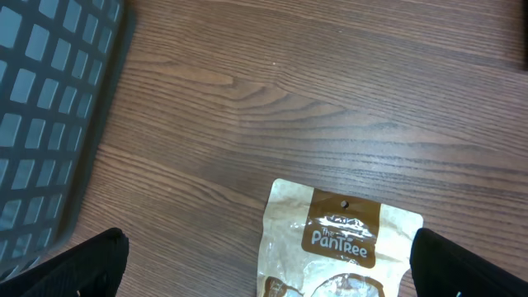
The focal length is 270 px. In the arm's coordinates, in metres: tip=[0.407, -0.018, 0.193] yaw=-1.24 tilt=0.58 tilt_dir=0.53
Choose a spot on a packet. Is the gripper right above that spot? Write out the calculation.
Packet: at (336, 243)
Spot straight below the gripper: (287, 201)
Gap right in the image ≈ 0.049 m
Gap up in the image ≈ -0.039 m
Image right, in the arm's axes = (cos(yaw), sin(yaw)) = (cos(-1.24), sin(-1.24)) = (0.325, -0.946)
Image up, in the arm's axes = (-sin(yaw), cos(yaw)) = (0.946, 0.325)
Move = gap right × image right + gap up × image up = 0.049 × (0.325, -0.946) + (-0.039) × (0.946, 0.325) = (-0.021, -0.059) m
Target = tip + move = (0.407, -0.018) + (-0.021, -0.059) = (0.386, -0.077) m
Length of the move = √((-0.021)² + (-0.059)²) = 0.063 m
Lined up (within 0.02 m)? 0.063 ≥ 0.02, so no
